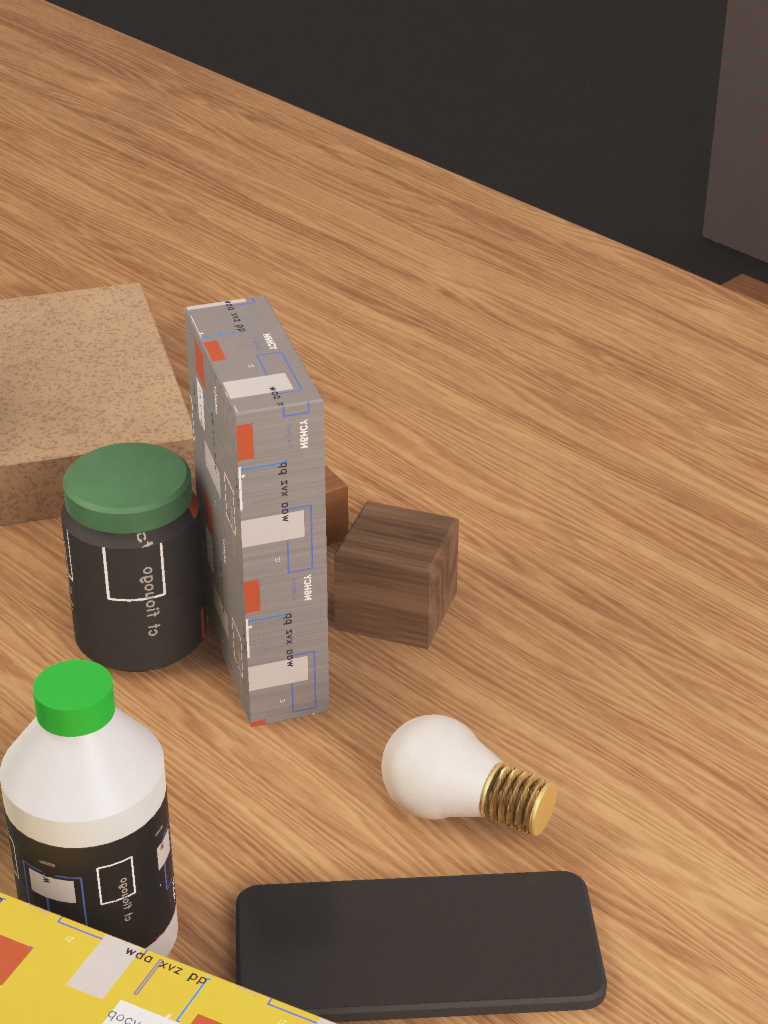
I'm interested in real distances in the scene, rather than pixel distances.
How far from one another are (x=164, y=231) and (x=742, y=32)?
157.3 centimetres

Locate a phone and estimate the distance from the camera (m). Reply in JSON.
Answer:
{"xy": [422, 946], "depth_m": 0.773}

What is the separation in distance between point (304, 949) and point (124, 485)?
0.24 meters

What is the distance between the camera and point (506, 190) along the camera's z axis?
118.88 inches

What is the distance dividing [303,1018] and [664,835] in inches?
8.79

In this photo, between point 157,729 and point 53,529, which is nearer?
point 157,729

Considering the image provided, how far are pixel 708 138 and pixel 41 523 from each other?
236.6 centimetres

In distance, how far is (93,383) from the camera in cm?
108.1

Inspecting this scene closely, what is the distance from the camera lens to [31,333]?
44.43 inches

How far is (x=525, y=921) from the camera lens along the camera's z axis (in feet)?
2.57

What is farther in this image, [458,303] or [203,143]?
[203,143]

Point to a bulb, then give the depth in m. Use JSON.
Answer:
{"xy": [461, 777], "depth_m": 0.817}

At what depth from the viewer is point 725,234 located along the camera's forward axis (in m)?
2.84

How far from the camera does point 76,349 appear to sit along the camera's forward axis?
1.11 metres

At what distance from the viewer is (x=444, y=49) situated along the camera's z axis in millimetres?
3524

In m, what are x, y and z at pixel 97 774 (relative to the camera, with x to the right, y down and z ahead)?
(-0.108, 0.099, 0.713)

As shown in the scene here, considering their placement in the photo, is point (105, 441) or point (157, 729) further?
point (105, 441)

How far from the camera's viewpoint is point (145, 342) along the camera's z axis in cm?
112.0

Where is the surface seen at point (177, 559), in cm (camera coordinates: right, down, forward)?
(-9.8, 2.3, 89.6)
